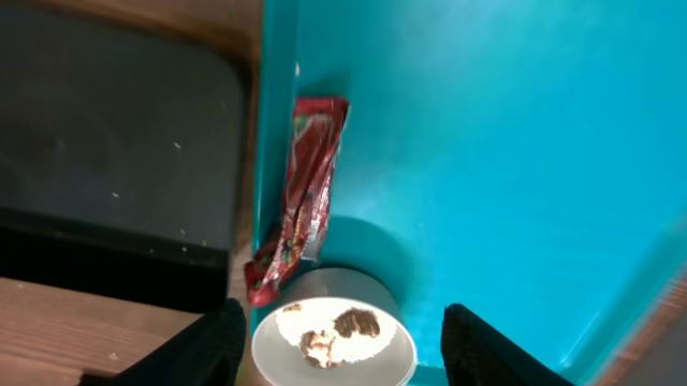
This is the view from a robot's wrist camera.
How far would the fingers have to move in a straight line to touch the red snack wrapper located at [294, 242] (meters)?
About 0.124 metres from the red snack wrapper.
Is the gripper lined up with the white bowl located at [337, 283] to within 0.046 metres?
nope
Tell me the distance from the viewpoint to the white bowl. I need it in meters.
Looks like 0.246 metres.
